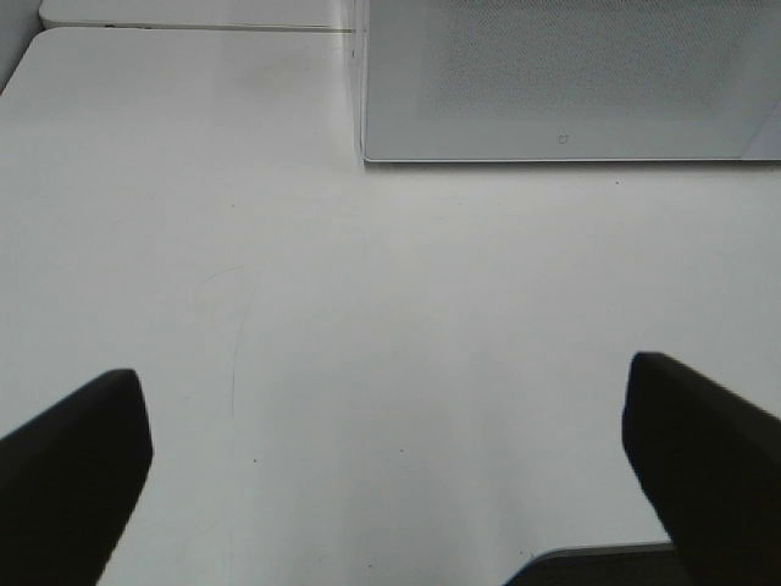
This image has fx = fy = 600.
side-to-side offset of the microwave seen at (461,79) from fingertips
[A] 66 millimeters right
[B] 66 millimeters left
A
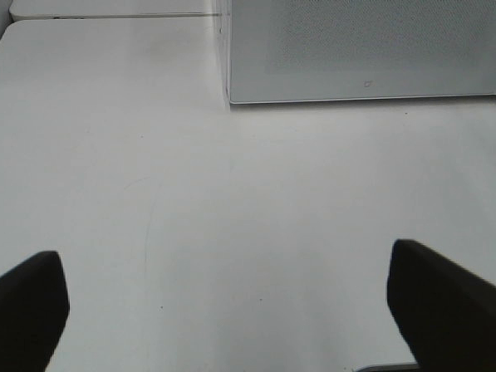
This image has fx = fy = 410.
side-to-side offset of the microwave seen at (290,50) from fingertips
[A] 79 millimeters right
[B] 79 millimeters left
A
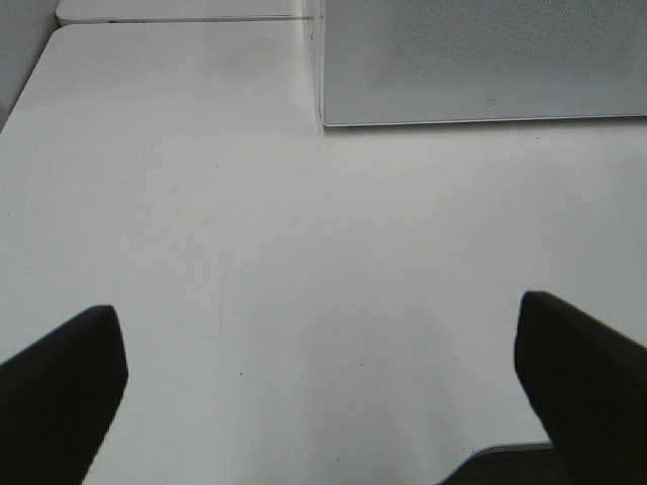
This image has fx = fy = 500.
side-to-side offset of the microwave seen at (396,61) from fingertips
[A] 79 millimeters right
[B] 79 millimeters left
A
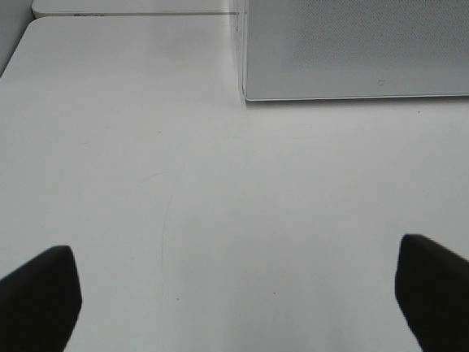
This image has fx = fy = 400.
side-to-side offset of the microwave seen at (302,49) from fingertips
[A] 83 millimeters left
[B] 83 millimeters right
B
